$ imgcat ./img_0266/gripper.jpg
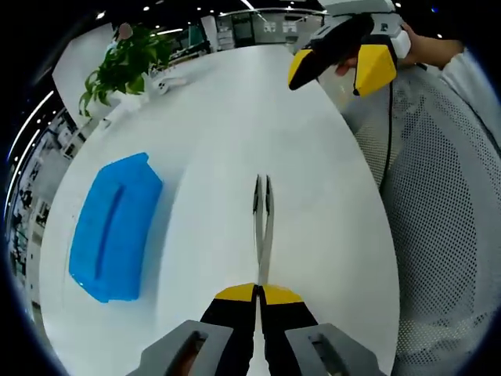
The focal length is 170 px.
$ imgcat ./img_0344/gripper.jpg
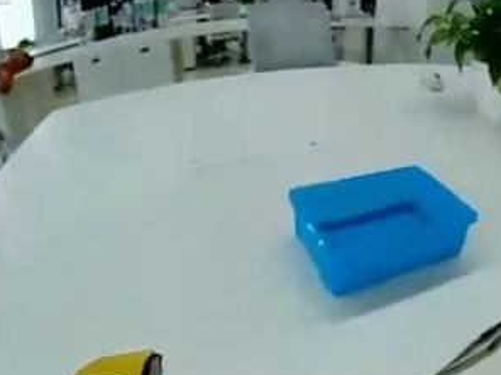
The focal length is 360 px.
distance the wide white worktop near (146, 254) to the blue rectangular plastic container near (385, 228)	10.8 inches.
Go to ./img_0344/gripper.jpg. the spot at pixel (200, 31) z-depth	105.0 inches.
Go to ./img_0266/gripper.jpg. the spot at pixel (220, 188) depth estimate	7.0 inches.
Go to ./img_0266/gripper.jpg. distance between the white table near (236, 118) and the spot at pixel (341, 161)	7.1 inches.
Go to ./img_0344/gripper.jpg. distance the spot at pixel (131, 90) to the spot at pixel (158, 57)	12.2 inches.
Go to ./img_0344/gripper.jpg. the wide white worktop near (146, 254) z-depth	15.6 inches.
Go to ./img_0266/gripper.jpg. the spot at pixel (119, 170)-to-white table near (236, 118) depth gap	3.2 inches.
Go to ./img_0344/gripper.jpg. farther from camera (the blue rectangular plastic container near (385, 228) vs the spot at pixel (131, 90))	The spot at pixel (131, 90).
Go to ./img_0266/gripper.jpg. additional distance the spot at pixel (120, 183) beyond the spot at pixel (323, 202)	1.3 inches.
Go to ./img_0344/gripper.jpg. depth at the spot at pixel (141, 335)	11.8 inches.
